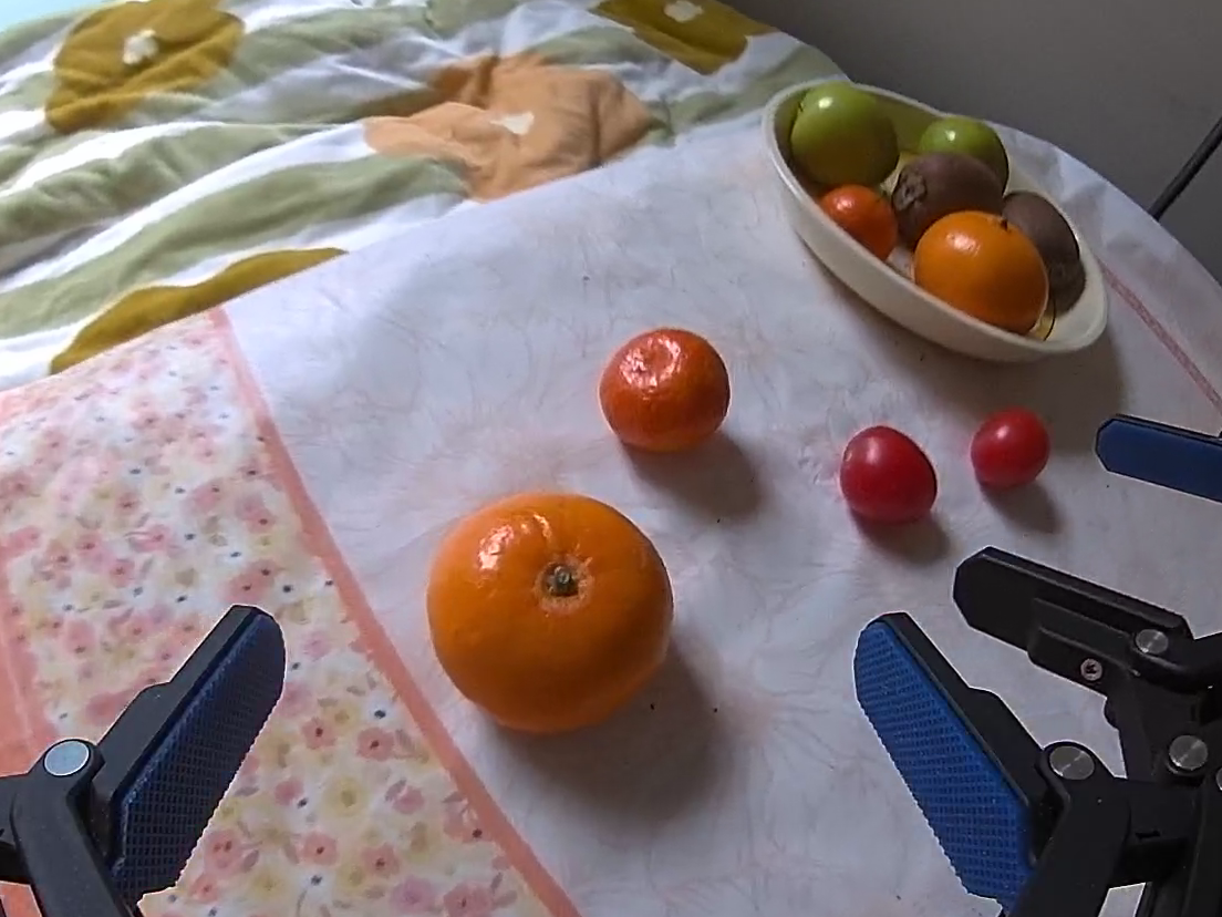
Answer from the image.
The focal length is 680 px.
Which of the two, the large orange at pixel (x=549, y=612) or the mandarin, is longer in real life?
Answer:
The large orange.
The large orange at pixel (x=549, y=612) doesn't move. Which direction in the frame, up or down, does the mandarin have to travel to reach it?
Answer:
Down.
